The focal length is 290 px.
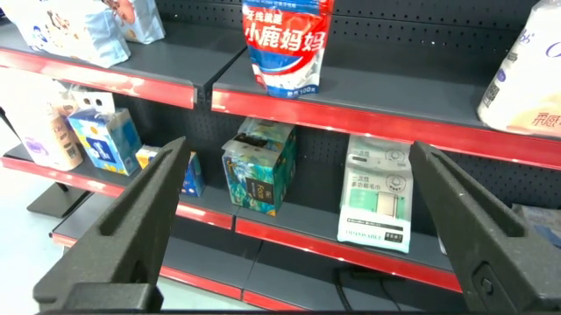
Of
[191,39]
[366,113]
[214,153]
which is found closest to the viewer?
[366,113]

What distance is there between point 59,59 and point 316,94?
52.1 cm

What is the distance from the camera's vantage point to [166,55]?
0.588 metres

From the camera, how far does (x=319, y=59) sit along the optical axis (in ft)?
1.477

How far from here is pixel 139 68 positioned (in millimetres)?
542

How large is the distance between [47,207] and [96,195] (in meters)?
0.346

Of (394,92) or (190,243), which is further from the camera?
(190,243)

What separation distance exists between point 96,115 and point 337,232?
2.302ft

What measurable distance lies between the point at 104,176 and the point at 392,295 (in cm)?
97.9

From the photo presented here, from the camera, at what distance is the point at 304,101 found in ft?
1.571

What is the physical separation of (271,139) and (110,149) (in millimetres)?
459

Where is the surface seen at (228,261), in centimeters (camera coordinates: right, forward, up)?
(-18.7, 101.3, -34.9)

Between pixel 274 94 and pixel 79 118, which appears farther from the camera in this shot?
pixel 79 118

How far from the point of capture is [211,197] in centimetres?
79.4

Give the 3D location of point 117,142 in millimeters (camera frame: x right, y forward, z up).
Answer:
(-447, 783, 54)

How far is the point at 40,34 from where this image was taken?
0.562 meters

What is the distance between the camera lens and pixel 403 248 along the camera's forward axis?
2.234 feet

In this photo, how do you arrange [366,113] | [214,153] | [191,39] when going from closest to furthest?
[366,113] < [191,39] < [214,153]

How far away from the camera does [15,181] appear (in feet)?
4.795

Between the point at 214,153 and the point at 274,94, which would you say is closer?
the point at 274,94

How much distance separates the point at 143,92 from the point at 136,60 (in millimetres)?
82

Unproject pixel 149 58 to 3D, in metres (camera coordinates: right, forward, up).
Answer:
(-0.267, 0.579, 0.210)

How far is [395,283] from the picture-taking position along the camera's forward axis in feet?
3.203
